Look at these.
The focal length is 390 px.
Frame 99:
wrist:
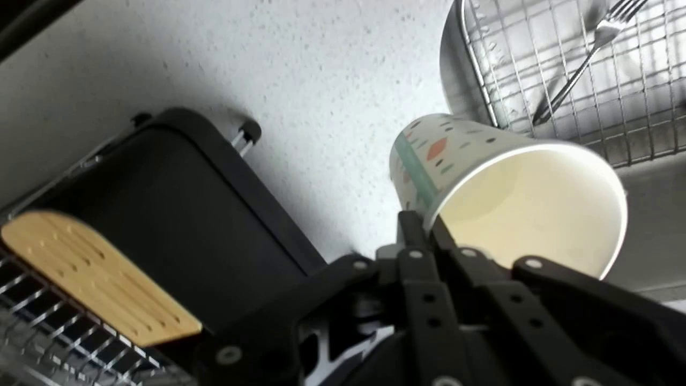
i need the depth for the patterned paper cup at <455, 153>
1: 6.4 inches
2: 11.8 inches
1: 6.4 inches
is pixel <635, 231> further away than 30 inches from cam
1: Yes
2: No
2: No
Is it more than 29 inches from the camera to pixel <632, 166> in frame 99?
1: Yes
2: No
2: No
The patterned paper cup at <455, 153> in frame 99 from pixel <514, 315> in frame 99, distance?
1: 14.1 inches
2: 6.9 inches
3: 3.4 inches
3: 3.4 inches
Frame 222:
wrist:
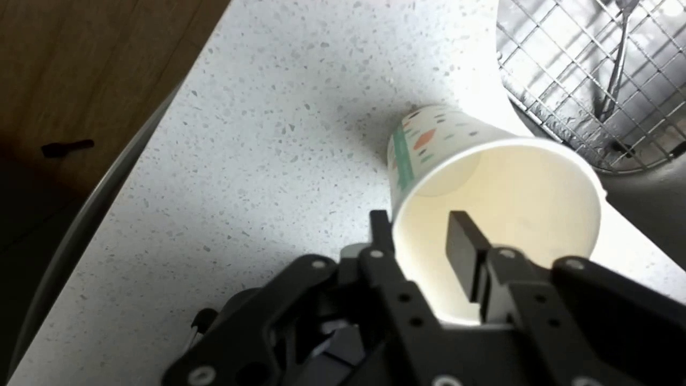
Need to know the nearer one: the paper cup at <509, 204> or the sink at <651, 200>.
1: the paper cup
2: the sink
1: the paper cup
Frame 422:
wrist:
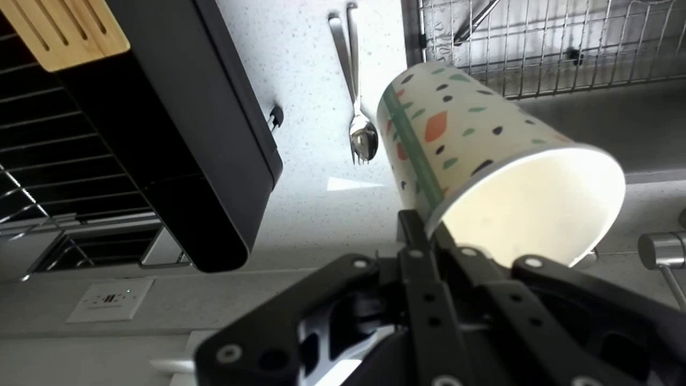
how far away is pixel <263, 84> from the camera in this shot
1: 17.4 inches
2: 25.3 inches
1: 17.4 inches
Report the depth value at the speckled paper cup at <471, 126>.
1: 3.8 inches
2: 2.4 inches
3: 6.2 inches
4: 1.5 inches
3: 6.2 inches
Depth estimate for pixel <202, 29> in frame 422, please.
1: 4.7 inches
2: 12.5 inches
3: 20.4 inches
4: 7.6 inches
2: 12.5 inches
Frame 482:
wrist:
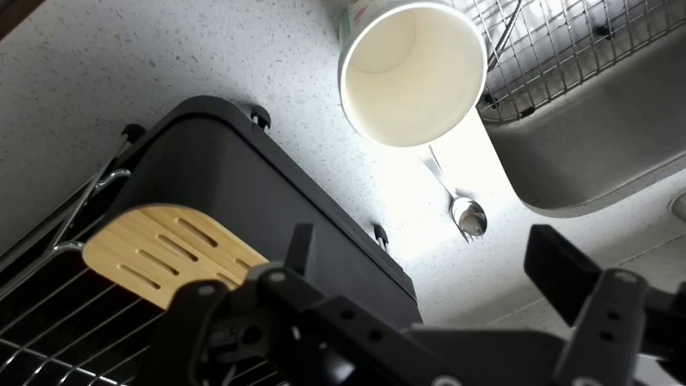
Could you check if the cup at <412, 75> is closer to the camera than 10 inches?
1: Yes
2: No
2: No
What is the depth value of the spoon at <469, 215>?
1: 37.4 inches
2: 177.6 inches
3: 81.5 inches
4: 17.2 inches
4: 17.2 inches
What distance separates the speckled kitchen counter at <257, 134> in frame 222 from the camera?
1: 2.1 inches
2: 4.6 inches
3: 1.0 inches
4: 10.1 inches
4: 10.1 inches
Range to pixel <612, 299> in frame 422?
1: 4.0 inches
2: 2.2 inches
1: 4.0 inches
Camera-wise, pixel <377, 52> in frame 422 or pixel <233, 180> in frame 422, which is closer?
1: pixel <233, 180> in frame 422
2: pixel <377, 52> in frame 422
1: pixel <233, 180> in frame 422
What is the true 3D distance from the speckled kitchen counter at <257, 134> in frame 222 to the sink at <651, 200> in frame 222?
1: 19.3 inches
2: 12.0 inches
1: 19.3 inches
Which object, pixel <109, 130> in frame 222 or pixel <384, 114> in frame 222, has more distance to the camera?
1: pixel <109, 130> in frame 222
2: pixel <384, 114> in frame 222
1: pixel <109, 130> in frame 222
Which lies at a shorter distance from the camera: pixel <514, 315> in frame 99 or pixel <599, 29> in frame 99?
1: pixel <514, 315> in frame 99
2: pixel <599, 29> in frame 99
1: pixel <514, 315> in frame 99
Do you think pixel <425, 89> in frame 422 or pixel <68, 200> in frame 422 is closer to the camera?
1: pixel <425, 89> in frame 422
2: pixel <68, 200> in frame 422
1: pixel <425, 89> in frame 422
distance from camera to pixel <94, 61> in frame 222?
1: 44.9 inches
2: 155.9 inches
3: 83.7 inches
1: 44.9 inches
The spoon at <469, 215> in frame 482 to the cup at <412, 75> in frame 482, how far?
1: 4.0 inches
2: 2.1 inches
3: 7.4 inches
3: 7.4 inches
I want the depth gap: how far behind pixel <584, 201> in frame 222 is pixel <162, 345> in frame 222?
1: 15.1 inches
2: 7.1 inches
2: 7.1 inches
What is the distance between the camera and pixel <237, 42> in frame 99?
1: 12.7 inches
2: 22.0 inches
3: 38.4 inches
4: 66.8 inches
1: 12.7 inches
